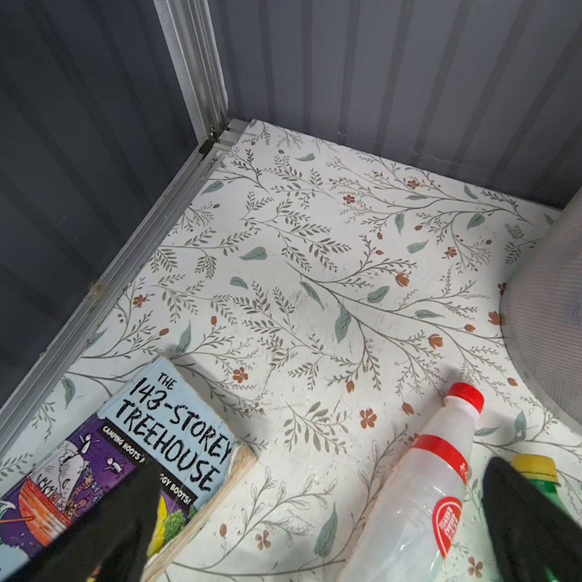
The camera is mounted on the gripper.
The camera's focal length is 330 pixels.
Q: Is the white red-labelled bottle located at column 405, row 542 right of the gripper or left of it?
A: right
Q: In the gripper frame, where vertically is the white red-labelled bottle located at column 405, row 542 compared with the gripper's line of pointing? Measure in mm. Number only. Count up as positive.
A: -153
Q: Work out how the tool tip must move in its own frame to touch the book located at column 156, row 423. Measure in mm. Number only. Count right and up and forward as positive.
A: (-135, -128, 139)
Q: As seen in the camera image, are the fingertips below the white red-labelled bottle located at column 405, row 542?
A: no
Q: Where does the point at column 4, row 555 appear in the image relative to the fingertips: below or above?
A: below
